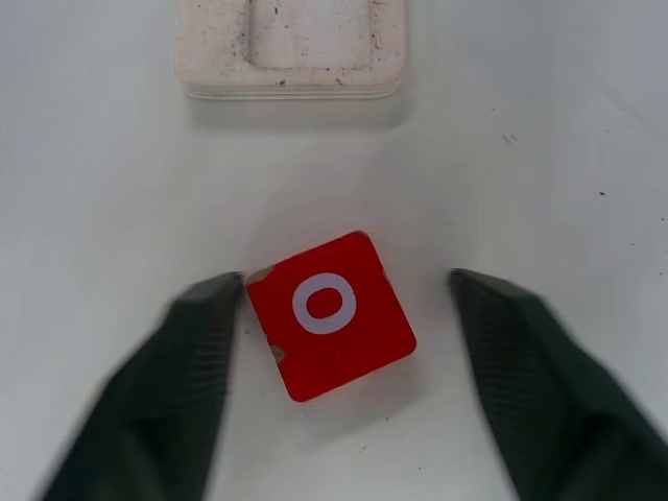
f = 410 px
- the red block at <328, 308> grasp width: 30 millimeters
